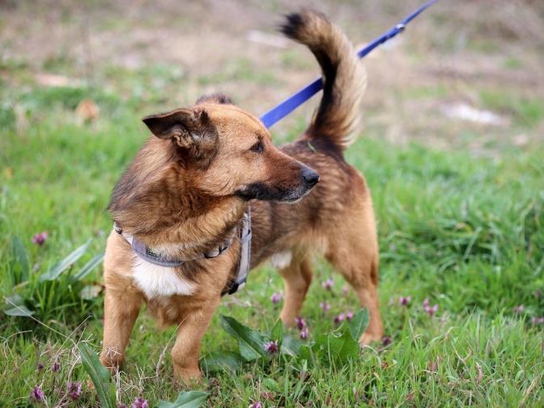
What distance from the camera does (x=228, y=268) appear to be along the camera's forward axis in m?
2.88

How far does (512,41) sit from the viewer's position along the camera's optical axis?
12.7 metres

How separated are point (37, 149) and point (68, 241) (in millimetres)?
1780

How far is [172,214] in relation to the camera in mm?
2638

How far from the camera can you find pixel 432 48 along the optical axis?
11386 millimetres

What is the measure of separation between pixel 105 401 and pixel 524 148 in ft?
21.1

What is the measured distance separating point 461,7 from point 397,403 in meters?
11.6

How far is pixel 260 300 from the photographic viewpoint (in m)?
3.91

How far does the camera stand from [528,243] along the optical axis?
433 centimetres

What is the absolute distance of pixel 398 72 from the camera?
8268 millimetres

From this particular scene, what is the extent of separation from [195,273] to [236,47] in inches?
338

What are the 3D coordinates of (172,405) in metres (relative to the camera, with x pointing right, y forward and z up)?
(-0.44, 2.39, -0.90)

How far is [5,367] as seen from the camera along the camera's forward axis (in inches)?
102

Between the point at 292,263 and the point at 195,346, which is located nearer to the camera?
the point at 195,346

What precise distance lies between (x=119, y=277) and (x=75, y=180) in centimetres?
266

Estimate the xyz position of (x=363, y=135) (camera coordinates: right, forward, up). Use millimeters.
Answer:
(1225, 7198, 924)

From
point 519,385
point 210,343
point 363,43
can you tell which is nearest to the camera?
point 519,385

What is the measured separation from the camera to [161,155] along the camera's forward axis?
264 centimetres

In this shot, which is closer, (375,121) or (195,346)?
(195,346)

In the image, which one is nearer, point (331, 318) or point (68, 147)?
point (331, 318)

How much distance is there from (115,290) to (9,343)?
76 cm

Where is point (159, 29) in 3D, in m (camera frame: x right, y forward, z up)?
(-2.41, 11.46, 3.72)

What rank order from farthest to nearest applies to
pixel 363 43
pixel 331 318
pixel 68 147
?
1. pixel 363 43
2. pixel 68 147
3. pixel 331 318
